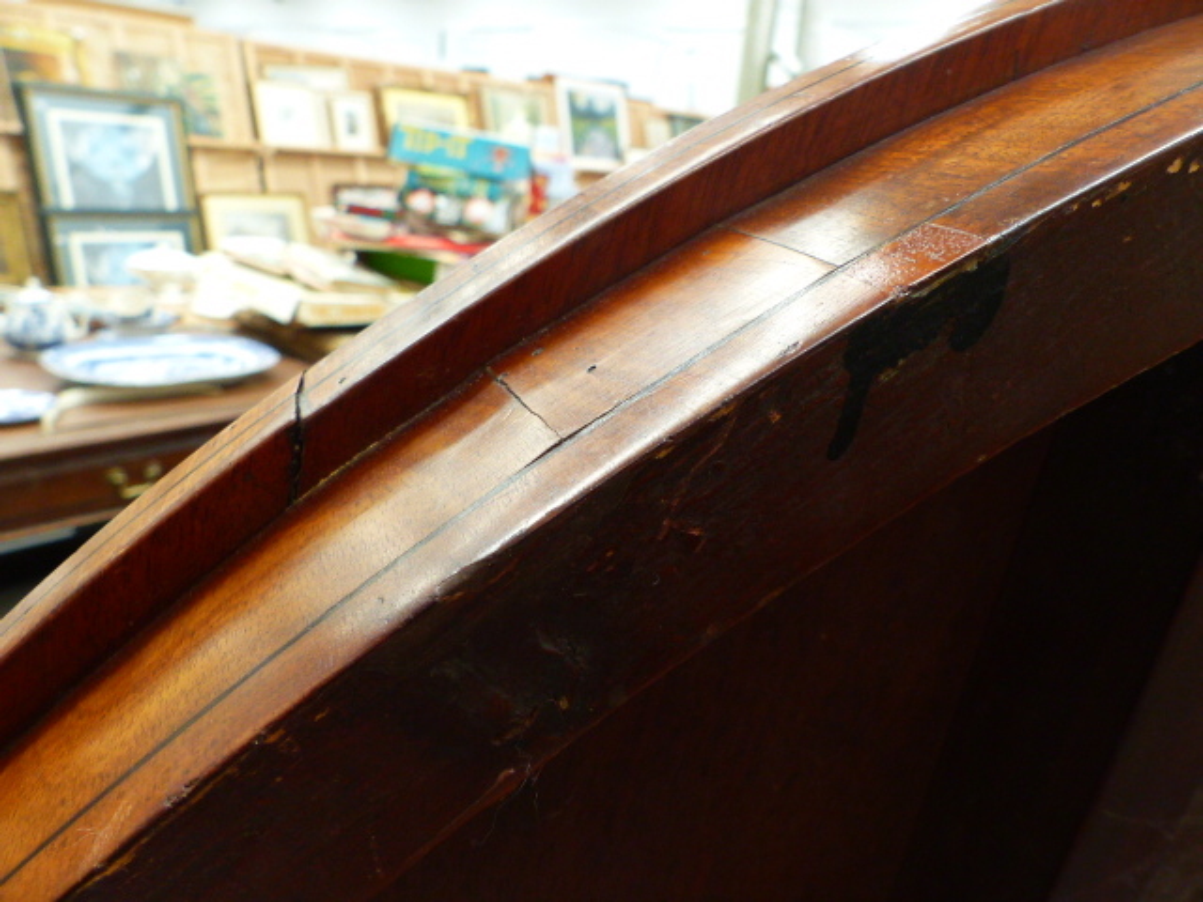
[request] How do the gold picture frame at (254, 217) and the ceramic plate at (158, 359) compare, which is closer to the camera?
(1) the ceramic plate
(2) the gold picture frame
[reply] 1
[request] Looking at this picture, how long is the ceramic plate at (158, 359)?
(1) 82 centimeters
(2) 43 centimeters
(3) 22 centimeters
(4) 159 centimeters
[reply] 2
